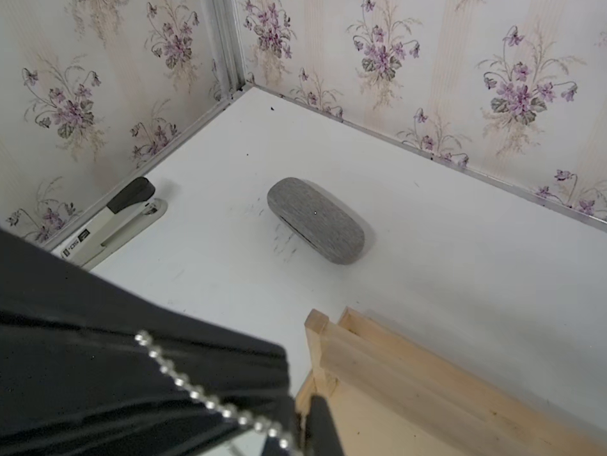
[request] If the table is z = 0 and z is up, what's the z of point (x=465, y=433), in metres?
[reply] 0.246 m
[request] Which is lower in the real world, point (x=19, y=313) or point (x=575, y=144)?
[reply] point (x=575, y=144)
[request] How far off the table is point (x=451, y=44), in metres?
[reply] 0.165 m
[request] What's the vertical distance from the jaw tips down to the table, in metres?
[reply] 0.382 m
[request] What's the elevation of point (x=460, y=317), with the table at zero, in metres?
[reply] 0.000 m
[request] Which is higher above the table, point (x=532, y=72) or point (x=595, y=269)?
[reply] point (x=532, y=72)
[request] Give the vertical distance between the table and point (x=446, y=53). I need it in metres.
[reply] 0.150 m
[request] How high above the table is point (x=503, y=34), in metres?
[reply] 0.194 m
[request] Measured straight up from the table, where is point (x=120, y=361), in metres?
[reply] 0.400 m
